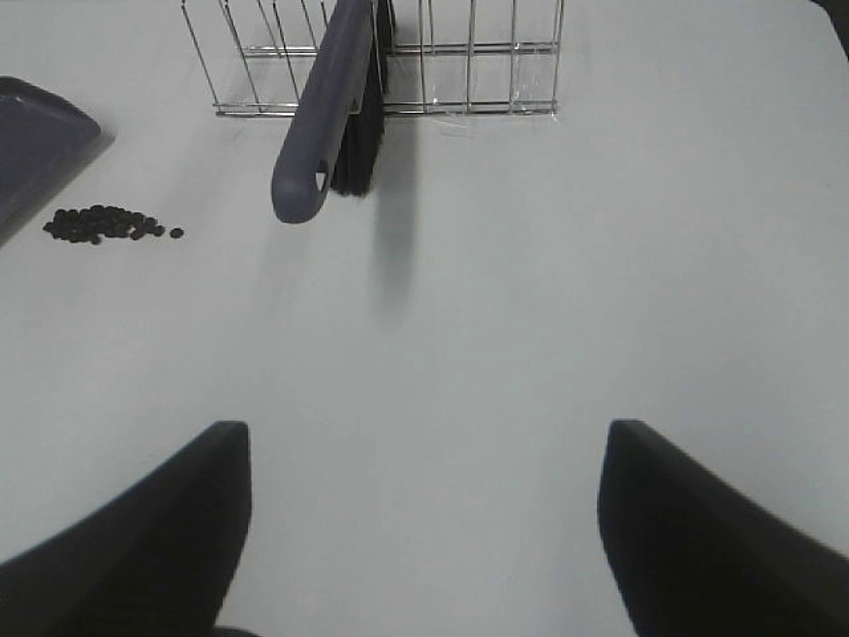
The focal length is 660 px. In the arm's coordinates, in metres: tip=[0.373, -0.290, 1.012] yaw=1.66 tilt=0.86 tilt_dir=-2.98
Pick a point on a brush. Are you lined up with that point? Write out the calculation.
Brush: pixel (325, 121)
Where the gripper would land if it went straight down: (453, 595)
Gap right in the image ≈ -0.065 m
Gap up in the image ≈ 0.240 m
Image right, in the arm's axes = (cos(yaw), sin(yaw)) = (cos(1.66), sin(1.66)) = (-0.089, 0.996)
Image up, in the arm's axes = (-sin(yaw), cos(yaw)) = (-0.996, -0.089)
Move = gap right × image right + gap up × image up = -0.065 × (-0.089, 0.996) + 0.240 × (-0.996, -0.089) = (-0.233, -0.086) m
Goal = tip + move = (0.373, -0.290) + (-0.233, -0.086) = (0.140, -0.376) m
Length of the move = √((-0.233)² + (-0.086)²) = 0.248 m
Lined up (within 0.02 m)? 0.248 ≥ 0.02, so no
